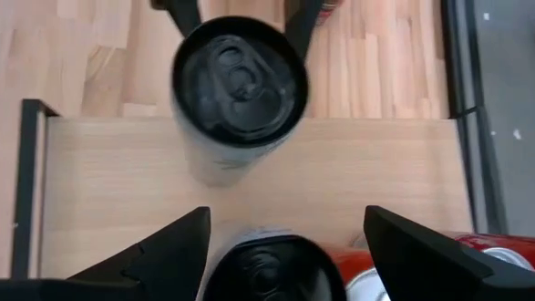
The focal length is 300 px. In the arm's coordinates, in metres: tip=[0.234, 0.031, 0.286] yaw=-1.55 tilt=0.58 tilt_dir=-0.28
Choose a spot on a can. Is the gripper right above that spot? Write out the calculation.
Can: at (274, 286)
Going straight down, the gripper lands at: (240, 221)
Gap right in the picture ≈ -0.007 m (as if seen from straight overhead; perspective puts the point's pixel right of the landing spot)
Gap up in the picture ≈ -0.024 m
Picture right, in the arm's axes = (cos(yaw), sin(yaw)) = (cos(-1.55), sin(-1.55)) = (0.021, -1.000)
Picture up, in the arm's axes = (-sin(yaw), cos(yaw)) = (1.000, 0.021)
Move = gap right * picture right + gap up * picture up = -0.007 * (0.021, -1.000) + (-0.024) * (1.000, 0.021) = (-0.024, 0.006) m
New position = tip + move = (0.234, 0.031) + (-0.024, 0.006) = (0.210, 0.037) m
Length of the move = sqrt((-0.024)^2 + 0.006^2) = 0.025 m
Lined up (within 0.02 m)? 0.025 >= 0.02, so no
